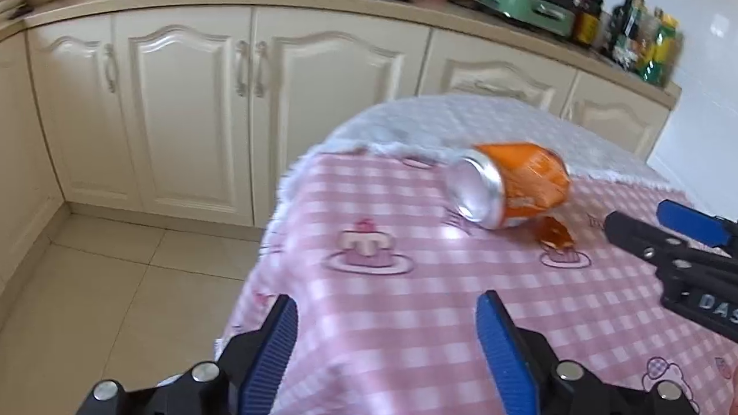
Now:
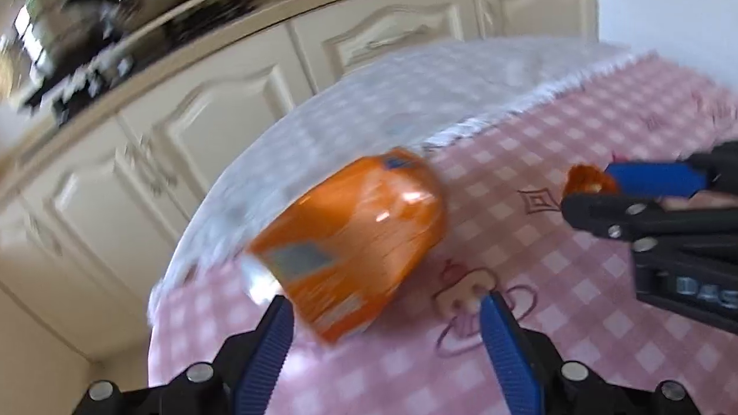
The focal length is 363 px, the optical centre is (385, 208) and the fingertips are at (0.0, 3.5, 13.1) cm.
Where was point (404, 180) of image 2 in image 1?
[557, 163]
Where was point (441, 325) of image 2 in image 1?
[542, 251]
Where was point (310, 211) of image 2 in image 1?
[493, 153]
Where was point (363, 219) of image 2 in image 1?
[527, 171]
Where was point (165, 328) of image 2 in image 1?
[331, 175]
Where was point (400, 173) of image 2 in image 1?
[555, 160]
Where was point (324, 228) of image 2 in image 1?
[506, 165]
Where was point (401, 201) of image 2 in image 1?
[553, 172]
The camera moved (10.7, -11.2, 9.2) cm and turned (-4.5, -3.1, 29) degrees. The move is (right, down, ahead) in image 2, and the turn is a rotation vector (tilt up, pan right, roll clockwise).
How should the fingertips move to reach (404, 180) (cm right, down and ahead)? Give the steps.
Same point in image 1: (557, 163)
Lens distortion: too large to triangulate
Depth by eye ≈ 17.0 cm
Right of the camera = (x − centre x) × depth / focal length = (404 − 385) × 17.0 / 363 = 0.9 cm
Down from the camera = (y − centre y) × depth / focal length = (180 − 208) × 17.0 / 363 = -1.3 cm
Offset = (right, down, depth) − fingertips = (0.9, -1.3, 17.0) − (0.0, 3.5, 13.1) = (0.9, -4.8, 3.9) cm
If I closed now, would that point be between the fingertips? no
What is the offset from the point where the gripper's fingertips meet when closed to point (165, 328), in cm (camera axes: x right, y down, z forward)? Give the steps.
Same point in image 1: (331, 175)
Lens distortion: too large to triangulate
Depth by eye ≈ 20.7 cm
Right of the camera ≈ -15.2 cm
Down from the camera ≈ 8.3 cm
Offset = (right, down, depth) − fingertips = (-15.2, 8.3, 20.7) − (0.0, 3.5, 13.1) = (-15.2, 4.8, 7.6) cm
If I closed now, would that point be between the fingertips? no
